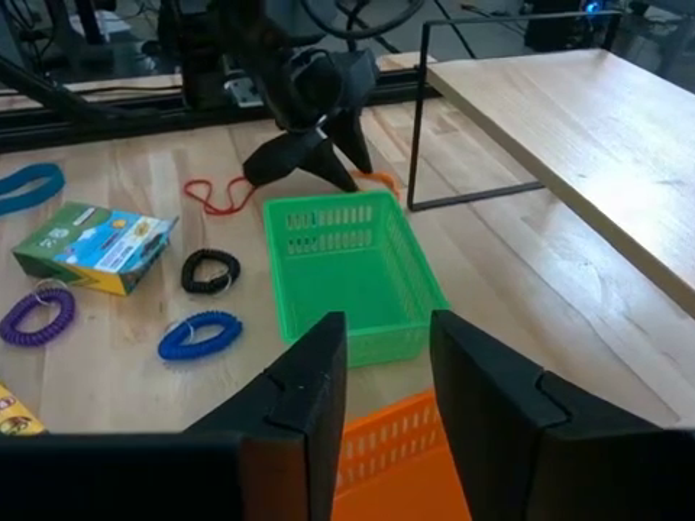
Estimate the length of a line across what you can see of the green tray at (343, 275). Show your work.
Real span ≈ 11.3 cm
Edges: (272, 289), (429, 267)
Span in the image = √((429 − 272)² + (289 − 267)²) = 159 px
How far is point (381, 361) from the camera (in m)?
0.340
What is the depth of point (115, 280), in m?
0.372
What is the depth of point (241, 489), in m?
0.037
